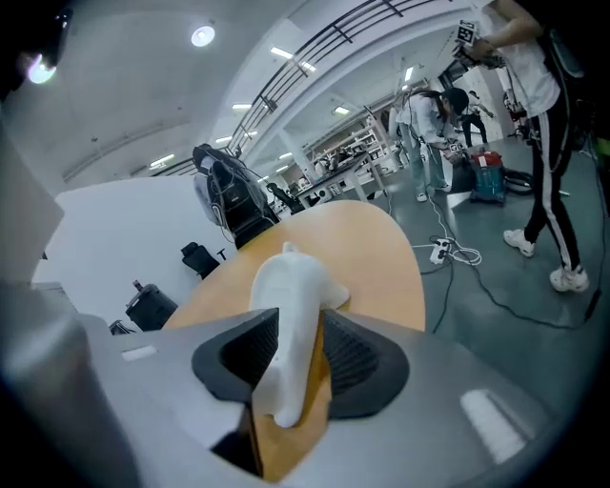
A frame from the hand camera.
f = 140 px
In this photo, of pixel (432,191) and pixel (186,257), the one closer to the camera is pixel (432,191).
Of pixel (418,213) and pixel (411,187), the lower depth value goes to pixel (418,213).
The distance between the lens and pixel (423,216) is 3.8 feet.
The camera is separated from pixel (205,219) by 8.5 feet.
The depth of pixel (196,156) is 2.7 feet.
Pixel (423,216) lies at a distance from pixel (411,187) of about 3.1 feet.
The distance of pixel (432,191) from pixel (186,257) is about 11.9 feet.
